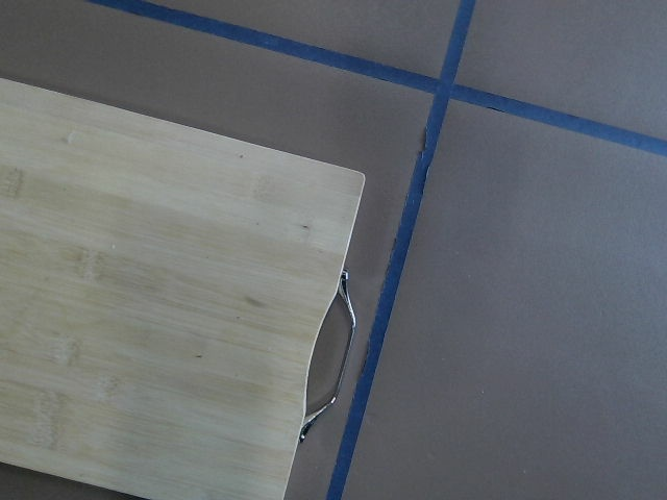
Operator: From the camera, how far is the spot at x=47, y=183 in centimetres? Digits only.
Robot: 30.1
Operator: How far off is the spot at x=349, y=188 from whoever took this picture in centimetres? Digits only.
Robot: 31.1
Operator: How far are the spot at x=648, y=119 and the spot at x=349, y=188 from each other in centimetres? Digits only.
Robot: 21.3
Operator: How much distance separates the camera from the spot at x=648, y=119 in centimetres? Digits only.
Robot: 33.0
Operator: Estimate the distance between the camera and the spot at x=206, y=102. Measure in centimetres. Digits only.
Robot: 32.1
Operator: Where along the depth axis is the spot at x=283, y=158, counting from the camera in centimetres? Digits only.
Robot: 30.8
